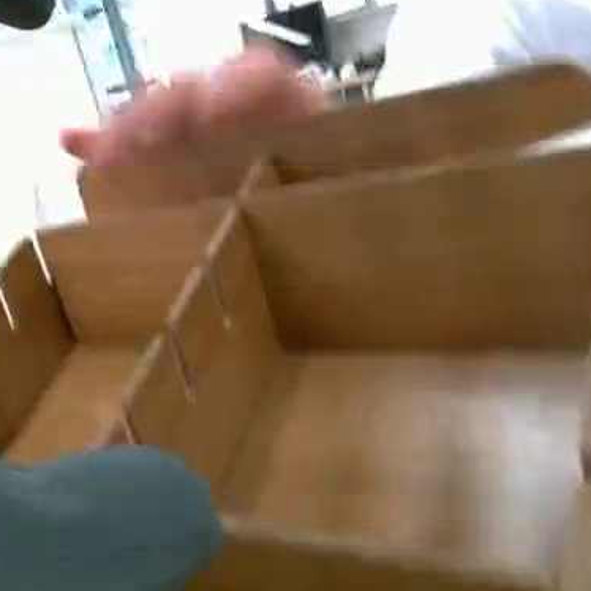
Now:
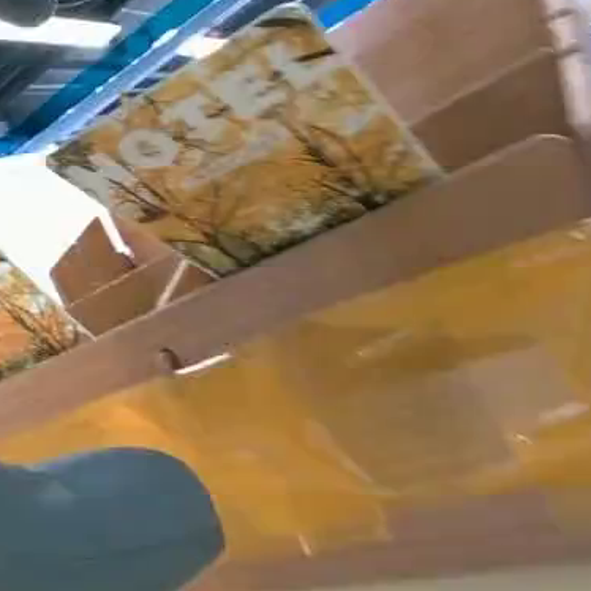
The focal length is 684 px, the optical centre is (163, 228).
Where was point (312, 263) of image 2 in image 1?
out of view
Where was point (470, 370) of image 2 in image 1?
out of view
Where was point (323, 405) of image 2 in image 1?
out of view
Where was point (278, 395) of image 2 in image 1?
out of view
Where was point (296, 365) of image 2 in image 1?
out of view
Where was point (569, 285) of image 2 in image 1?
out of view
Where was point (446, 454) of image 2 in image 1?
out of view
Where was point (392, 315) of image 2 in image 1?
out of view
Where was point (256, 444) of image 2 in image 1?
out of view
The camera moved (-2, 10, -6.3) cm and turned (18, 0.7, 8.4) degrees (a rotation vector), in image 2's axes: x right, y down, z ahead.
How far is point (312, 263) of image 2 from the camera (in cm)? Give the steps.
Match in image 1: out of view, so can't triangulate
Estimated depth ≈ 13.2 cm
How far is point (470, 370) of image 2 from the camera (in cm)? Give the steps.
Match in image 1: out of view, so can't triangulate
Estimated depth ≈ 11.9 cm
